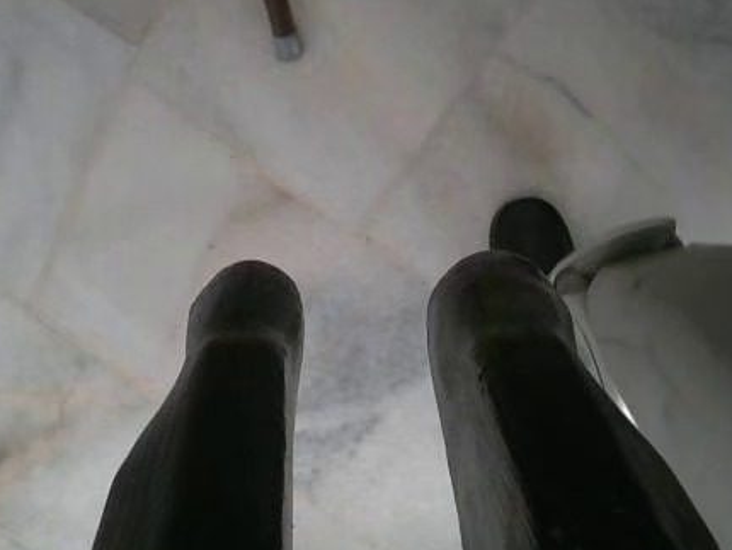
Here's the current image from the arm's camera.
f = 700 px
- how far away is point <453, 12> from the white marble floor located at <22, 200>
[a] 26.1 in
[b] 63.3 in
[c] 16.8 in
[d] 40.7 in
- c
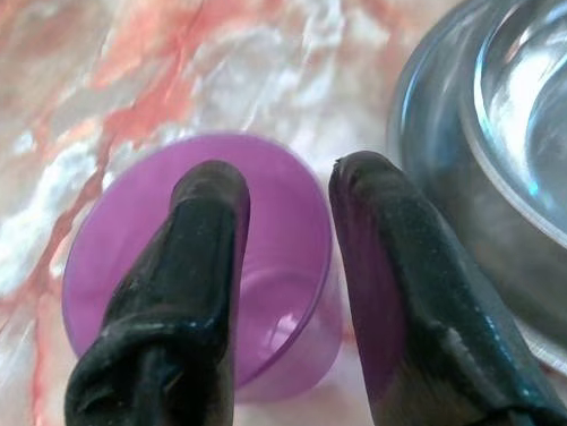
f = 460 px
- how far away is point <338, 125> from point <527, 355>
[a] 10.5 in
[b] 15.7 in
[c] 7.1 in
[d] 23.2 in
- c
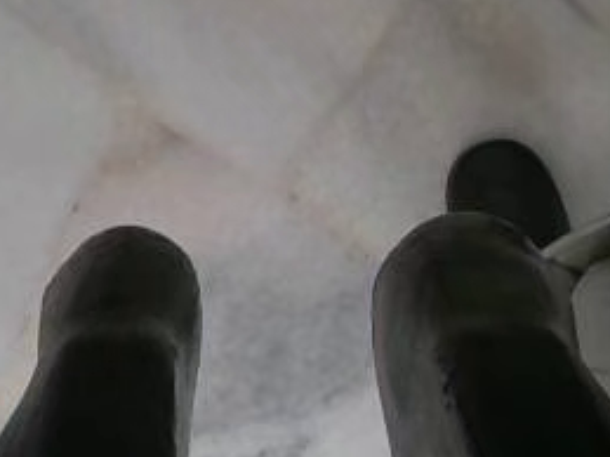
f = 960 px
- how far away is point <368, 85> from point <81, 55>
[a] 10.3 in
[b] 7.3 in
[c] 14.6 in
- b
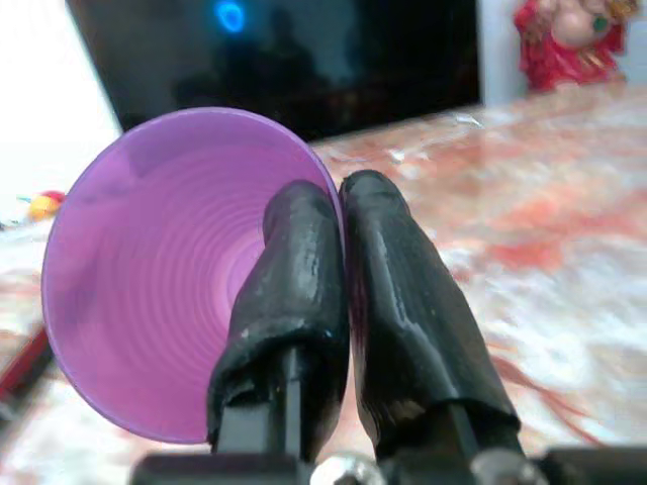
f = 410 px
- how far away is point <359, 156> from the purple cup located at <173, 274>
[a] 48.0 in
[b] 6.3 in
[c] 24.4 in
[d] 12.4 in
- c
